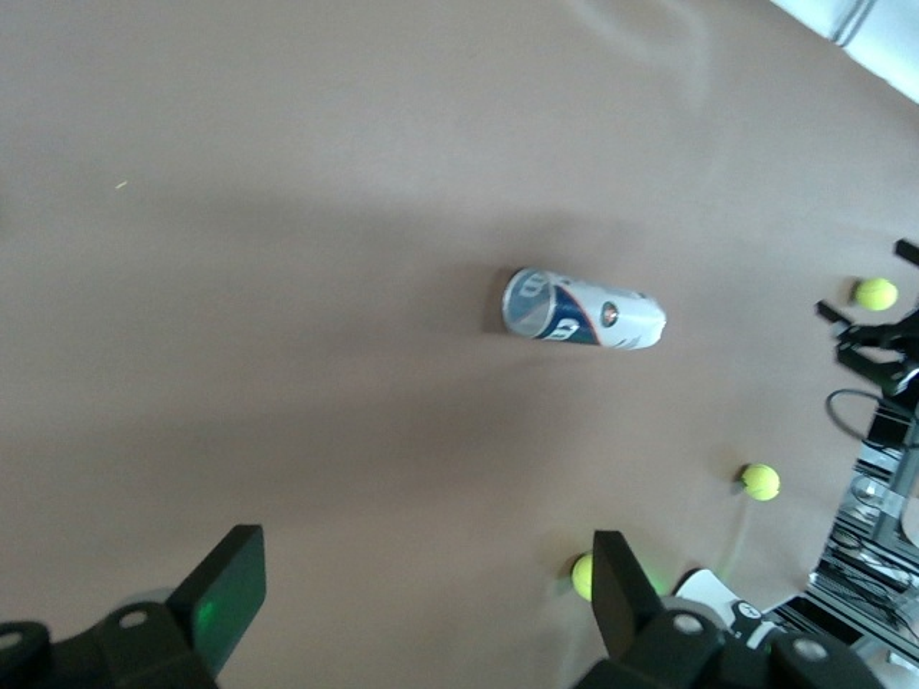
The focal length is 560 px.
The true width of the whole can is 6.8 cm.
